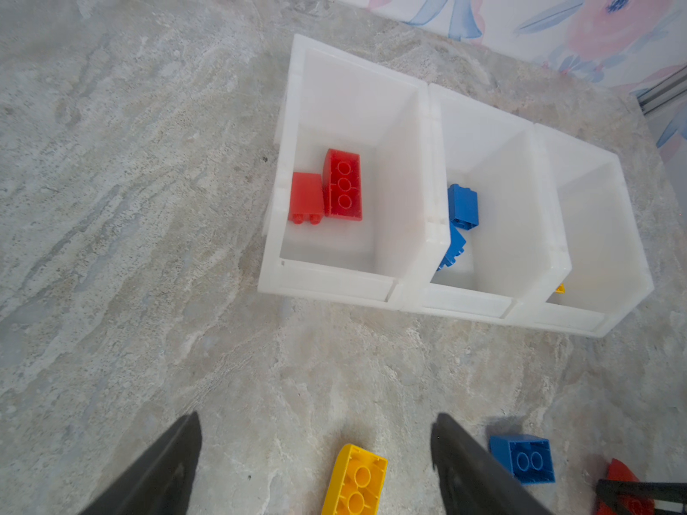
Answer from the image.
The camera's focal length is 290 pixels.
The red lego at column 340, row 174 has a width of 3.8 cm.
End to end, the red lego at column 340, row 174 spans about 6.3 cm.
